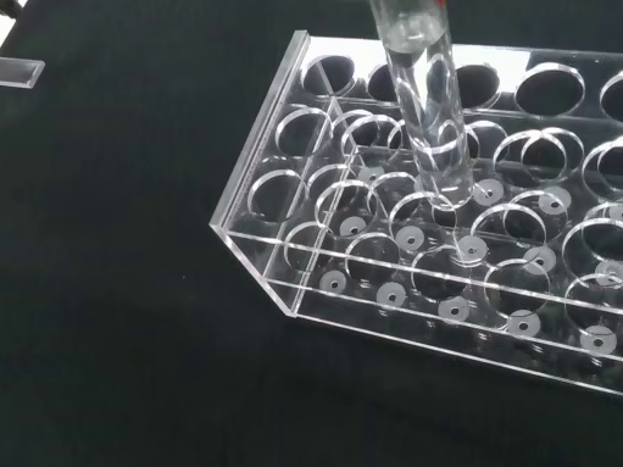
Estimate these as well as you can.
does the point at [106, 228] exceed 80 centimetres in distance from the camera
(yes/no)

no

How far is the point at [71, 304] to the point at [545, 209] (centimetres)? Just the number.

20.4

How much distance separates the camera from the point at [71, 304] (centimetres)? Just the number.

33.0

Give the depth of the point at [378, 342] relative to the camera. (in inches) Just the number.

10.9

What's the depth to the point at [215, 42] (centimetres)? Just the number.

38.2

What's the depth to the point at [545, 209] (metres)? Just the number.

0.275

